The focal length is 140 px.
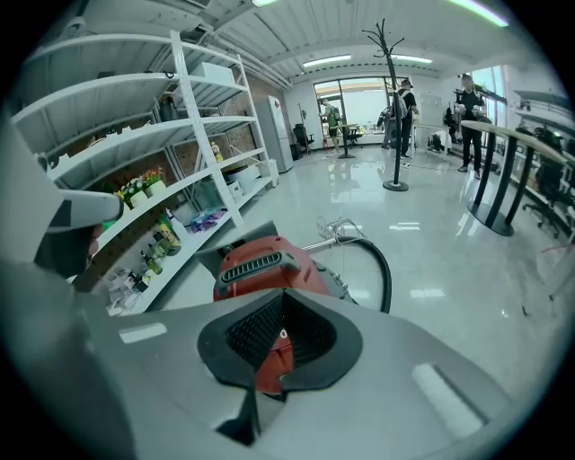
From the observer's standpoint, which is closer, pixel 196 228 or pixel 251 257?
pixel 251 257

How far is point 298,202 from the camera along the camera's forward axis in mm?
1360

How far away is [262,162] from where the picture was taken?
1792 millimetres

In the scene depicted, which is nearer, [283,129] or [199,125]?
[199,125]

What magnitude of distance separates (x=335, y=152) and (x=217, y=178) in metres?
3.74

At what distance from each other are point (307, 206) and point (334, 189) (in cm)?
44.5

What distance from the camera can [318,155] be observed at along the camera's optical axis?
3520 millimetres

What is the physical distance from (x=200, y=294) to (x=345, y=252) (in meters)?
0.90

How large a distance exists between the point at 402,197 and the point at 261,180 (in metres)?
1.67

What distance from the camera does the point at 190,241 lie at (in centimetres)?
89.7

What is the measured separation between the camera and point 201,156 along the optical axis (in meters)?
0.94

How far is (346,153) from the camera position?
265.6 cm

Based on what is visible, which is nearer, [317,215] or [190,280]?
[190,280]

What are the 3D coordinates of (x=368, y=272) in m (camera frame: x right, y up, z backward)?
(0.395, -0.221, -0.584)

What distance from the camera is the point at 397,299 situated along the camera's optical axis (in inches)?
17.19

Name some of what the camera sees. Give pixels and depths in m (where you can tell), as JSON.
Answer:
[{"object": "coat stand", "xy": [394, 108]}, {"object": "vacuum", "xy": [262, 262], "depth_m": 0.202}]

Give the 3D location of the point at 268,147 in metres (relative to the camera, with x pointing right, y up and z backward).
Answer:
(-0.363, 1.499, -2.333)

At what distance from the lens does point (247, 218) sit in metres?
1.34
